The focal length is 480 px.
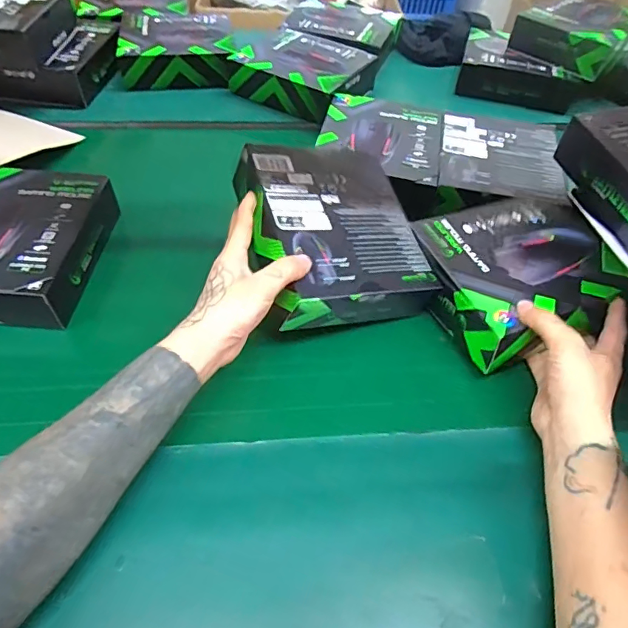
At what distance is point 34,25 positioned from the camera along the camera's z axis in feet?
2.110

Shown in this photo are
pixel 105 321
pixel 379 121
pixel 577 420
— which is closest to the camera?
pixel 577 420

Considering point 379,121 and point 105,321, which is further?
point 379,121

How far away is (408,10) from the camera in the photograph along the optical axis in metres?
1.508

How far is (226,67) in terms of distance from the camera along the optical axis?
0.755 metres

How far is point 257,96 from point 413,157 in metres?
0.291

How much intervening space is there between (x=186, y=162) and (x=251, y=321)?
36.6 centimetres

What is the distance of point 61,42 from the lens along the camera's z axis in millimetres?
709

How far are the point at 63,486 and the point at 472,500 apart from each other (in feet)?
0.985

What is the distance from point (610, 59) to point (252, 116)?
1.801 feet

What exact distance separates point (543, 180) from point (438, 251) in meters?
0.218

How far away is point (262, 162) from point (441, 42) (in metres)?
0.570

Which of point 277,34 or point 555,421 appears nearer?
point 555,421

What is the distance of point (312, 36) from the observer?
0.782 meters

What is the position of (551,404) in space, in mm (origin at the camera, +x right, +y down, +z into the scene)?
(189, 72, 381)

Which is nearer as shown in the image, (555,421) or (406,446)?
(555,421)

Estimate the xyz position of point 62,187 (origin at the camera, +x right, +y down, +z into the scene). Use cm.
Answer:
(-27.7, -13.9, 52.7)

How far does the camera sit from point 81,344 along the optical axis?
0.568 metres

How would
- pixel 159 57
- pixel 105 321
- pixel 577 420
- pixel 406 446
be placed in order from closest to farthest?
pixel 577 420
pixel 406 446
pixel 105 321
pixel 159 57

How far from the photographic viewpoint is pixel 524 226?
51.0 cm

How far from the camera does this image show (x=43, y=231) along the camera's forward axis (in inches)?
19.09

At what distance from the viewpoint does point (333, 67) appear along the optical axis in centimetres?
71.5

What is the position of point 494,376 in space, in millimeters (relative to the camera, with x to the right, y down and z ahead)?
(172, 59, 455)
